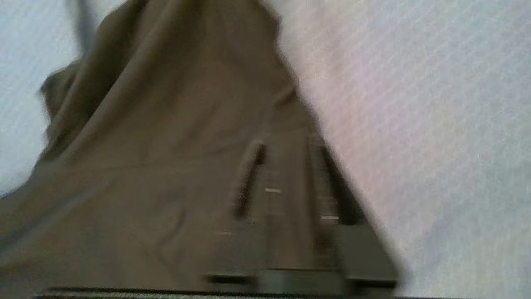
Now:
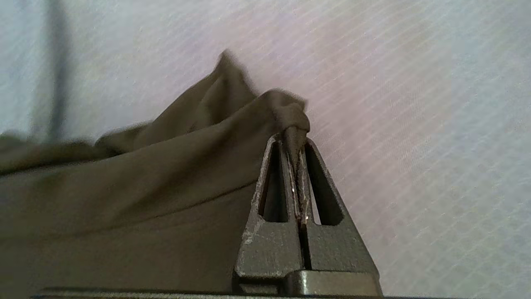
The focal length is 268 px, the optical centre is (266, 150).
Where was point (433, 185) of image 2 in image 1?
[387, 18]
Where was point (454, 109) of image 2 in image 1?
out of view
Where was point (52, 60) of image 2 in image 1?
out of view
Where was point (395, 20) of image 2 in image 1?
out of view
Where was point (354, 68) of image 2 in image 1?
out of view
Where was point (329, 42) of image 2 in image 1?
out of view
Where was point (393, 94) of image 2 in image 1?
out of view
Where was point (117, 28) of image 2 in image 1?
out of view
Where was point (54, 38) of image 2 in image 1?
out of view
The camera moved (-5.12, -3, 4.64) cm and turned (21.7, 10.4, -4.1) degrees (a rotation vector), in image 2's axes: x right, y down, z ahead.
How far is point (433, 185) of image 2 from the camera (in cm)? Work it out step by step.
Match in image 1: (387, 18)
Lens distortion: small
Corrected for the turn = (387, 18) rotated by (-21.7, -10.4, 4.1) degrees = (328, 139)
Shift in x = 328 - 433 = -105 px
Pixels from centre = 328 - 266 = 62 px
Depth = (focal length * move right - pixels from centre * move ahead) / shift = (268 * (-5.12) - 62 * 4.64) / (-105) = (-1372.16 - 287.68) / (-105) = -1659.84 / (-105) = 15.8 cm
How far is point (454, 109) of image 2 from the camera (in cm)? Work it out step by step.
Match in image 1: out of view, so can't triangulate
Estimated depth ~ 17.2 cm
